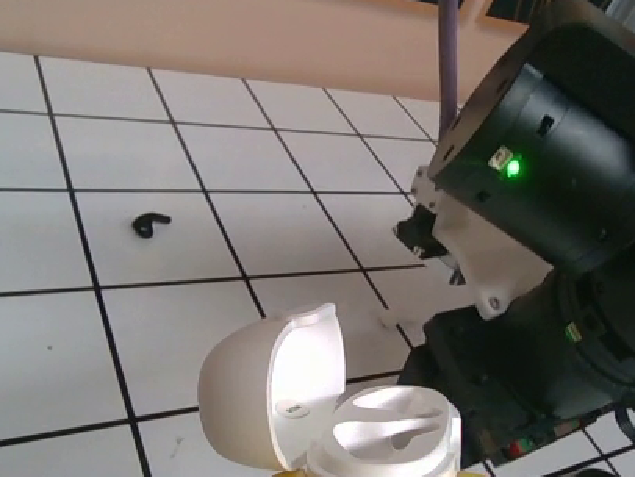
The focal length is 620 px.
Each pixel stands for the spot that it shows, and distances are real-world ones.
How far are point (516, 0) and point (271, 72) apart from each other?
33.0cm

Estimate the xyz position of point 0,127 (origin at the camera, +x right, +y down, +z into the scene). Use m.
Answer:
(-0.238, -0.083, 0.489)

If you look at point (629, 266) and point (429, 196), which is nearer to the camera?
point (629, 266)

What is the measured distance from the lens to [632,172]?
6.99 inches

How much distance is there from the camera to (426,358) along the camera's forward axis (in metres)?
0.278

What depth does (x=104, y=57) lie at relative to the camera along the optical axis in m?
0.620

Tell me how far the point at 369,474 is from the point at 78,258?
1.206 feet

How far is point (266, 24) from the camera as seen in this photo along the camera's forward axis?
2.193ft

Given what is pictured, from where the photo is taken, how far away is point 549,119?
0.176 metres

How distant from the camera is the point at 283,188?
1.789 feet

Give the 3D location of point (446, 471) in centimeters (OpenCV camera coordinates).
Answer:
(1.7, 3.1, 8.0)

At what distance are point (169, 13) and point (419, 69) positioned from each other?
31.9 cm

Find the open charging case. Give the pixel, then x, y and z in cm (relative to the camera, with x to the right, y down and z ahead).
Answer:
(366, 454), at (0.7, 3.1, 8.5)

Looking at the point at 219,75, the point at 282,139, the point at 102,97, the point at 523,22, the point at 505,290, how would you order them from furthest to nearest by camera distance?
the point at 523,22, the point at 219,75, the point at 282,139, the point at 102,97, the point at 505,290

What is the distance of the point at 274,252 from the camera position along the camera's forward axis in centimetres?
47.4

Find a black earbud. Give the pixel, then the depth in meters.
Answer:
(150,222), 0.446 meters

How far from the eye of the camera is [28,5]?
566 mm

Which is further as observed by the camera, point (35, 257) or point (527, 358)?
point (35, 257)

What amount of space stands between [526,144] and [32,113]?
44.8 cm
